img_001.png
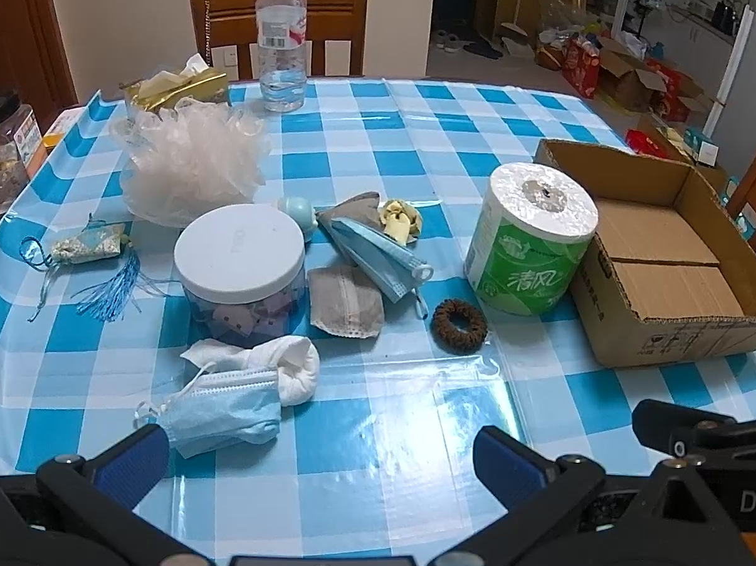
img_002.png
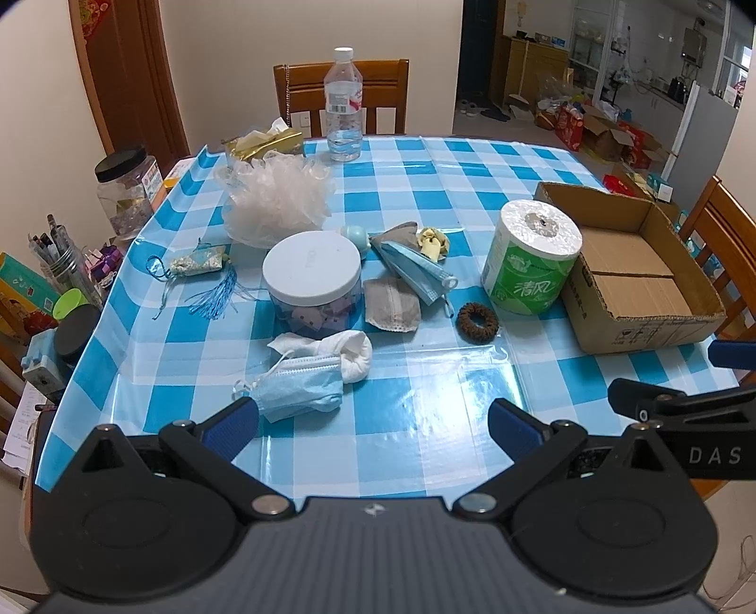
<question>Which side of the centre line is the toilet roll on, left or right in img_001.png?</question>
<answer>right</answer>
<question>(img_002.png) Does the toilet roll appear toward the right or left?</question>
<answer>right</answer>
